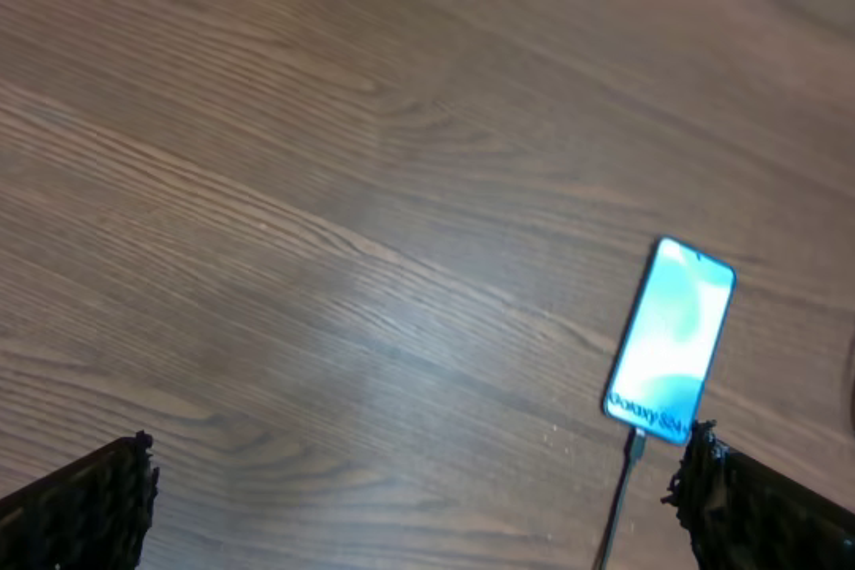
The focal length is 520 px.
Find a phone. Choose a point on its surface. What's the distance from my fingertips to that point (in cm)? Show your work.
Where the fingertips would meet: at (396, 468), depth ~ 9.5 cm
Phone: at (680, 309), depth ~ 42.2 cm
Ahead = object depth - fingertip depth = 42.2 - 9.5 = 32.7 cm
Right of the fingertips ~ 23.0 cm
Down from the fingertips ~ -1.4 cm
Distance = sqrt(ahead**2 + right**2 + down**2) = sqrt(32.7**2 + 23.0**2 + (-1.4)**2) = 40.0 cm
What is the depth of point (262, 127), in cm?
39.8
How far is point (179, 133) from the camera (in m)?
0.39
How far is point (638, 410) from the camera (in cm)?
40.5
